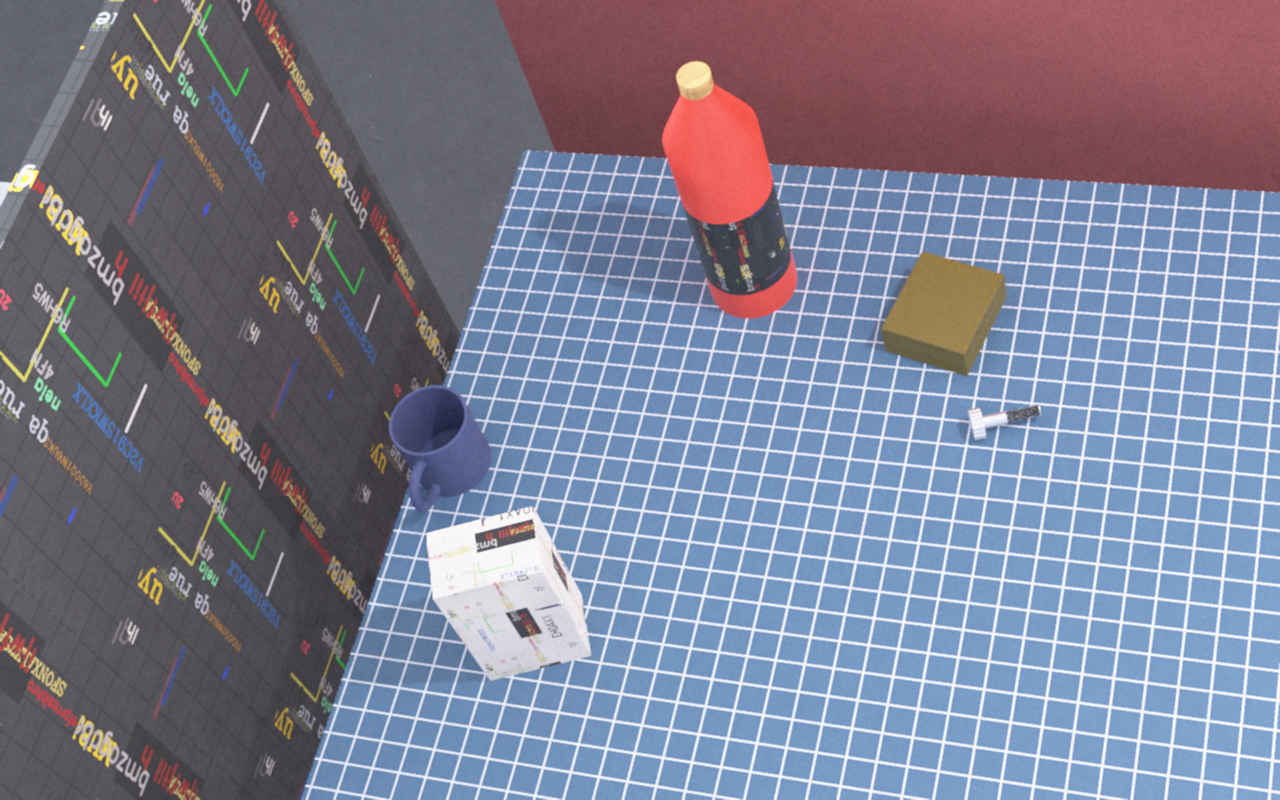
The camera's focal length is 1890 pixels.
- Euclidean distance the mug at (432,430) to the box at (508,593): 1 foot
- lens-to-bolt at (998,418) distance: 6 feet
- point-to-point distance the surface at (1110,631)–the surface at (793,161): 2 feet
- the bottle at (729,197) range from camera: 6 feet
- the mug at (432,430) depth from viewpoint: 6 feet
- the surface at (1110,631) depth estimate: 5 feet
